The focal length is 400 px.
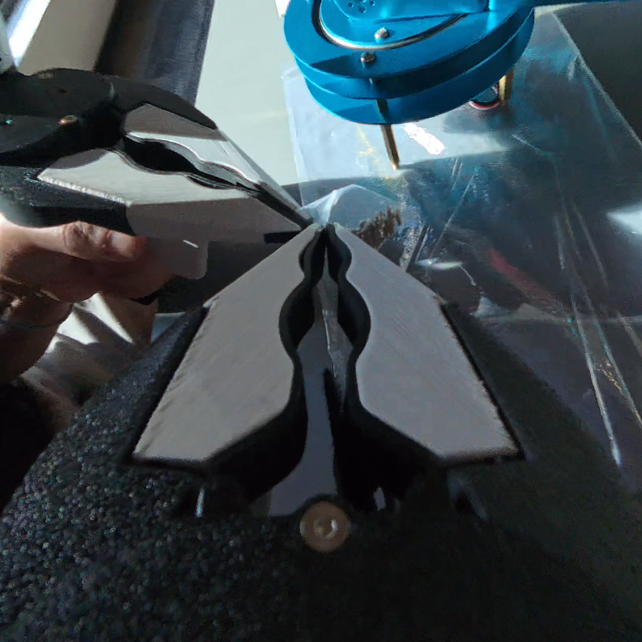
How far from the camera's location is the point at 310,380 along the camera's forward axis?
20.9 centimetres

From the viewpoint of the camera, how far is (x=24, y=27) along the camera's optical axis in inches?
61.40

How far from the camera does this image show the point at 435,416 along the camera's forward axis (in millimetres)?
72

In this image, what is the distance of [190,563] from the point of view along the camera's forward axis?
0.174 ft

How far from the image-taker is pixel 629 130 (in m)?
0.188

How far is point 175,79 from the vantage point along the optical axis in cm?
164.5

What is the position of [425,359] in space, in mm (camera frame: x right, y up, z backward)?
(21, -7, -82)

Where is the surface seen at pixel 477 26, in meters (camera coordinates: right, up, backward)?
(0.064, 0.120, -0.148)

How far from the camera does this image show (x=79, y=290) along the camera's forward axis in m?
0.245

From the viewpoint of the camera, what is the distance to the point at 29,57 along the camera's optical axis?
4.921 ft

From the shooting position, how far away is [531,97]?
0.212m

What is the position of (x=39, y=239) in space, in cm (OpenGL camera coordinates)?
(-13.4, 4.1, -19.2)

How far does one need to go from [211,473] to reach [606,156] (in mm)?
227
